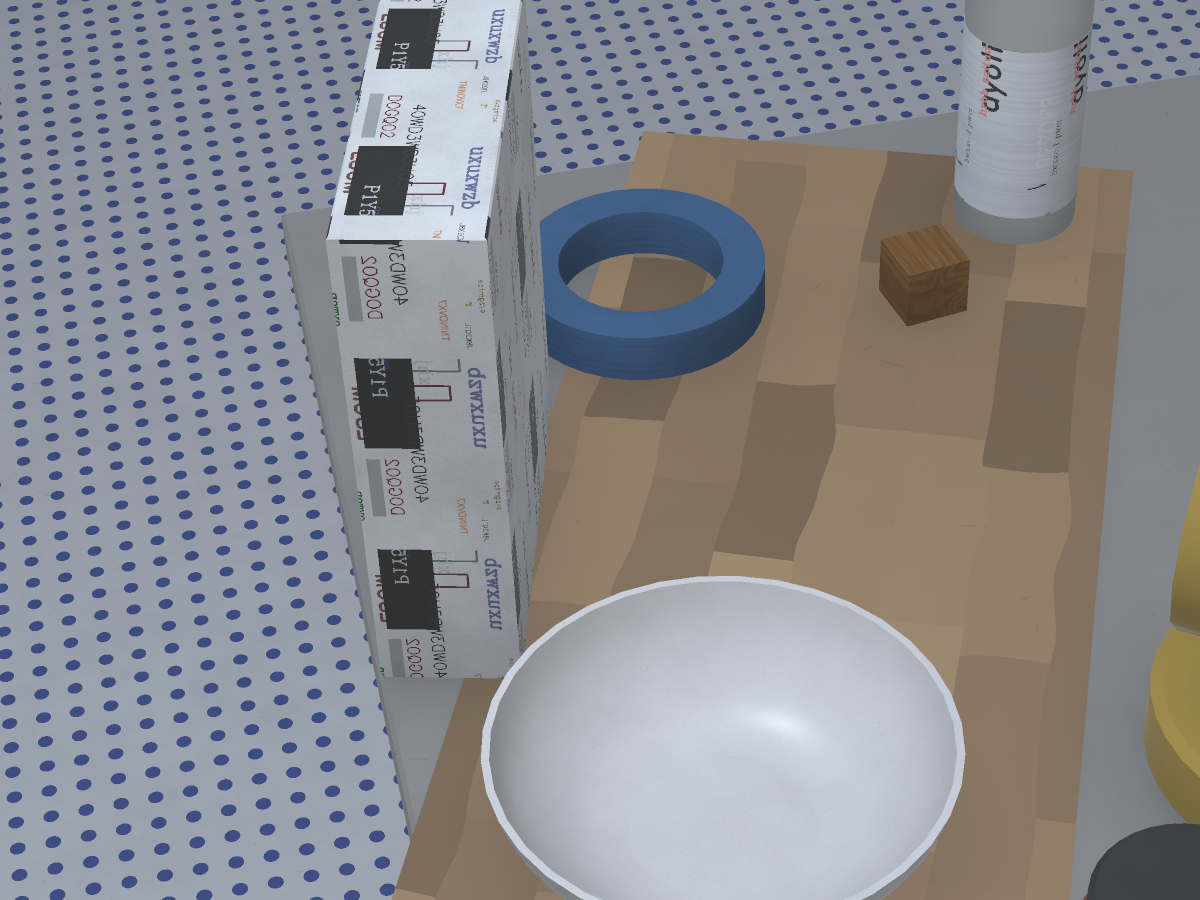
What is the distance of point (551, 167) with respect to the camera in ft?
9.293

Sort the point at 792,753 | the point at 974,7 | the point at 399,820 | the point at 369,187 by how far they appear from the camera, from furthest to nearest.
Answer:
the point at 399,820 → the point at 974,7 → the point at 792,753 → the point at 369,187

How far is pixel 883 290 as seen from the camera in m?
1.251

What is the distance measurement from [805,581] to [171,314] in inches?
64.78

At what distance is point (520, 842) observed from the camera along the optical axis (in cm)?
94.5

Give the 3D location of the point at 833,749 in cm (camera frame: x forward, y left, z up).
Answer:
(102.7, -8.9, -11.4)

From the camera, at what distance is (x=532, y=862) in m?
0.938

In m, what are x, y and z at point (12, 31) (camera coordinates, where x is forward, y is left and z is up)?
(3.076, 0.668, 0.476)

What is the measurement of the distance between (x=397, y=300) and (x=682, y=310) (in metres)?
0.281

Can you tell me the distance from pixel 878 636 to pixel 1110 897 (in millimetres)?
230

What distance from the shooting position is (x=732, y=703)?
104.6 centimetres

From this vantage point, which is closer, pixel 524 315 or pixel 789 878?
pixel 789 878

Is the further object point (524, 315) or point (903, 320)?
point (903, 320)

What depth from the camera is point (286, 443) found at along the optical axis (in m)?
2.510

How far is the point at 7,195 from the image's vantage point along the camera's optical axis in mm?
2830

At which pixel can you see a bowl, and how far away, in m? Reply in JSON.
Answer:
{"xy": [723, 747], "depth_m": 1.037}

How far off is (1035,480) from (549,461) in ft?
0.684

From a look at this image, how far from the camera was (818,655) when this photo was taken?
103.9 cm
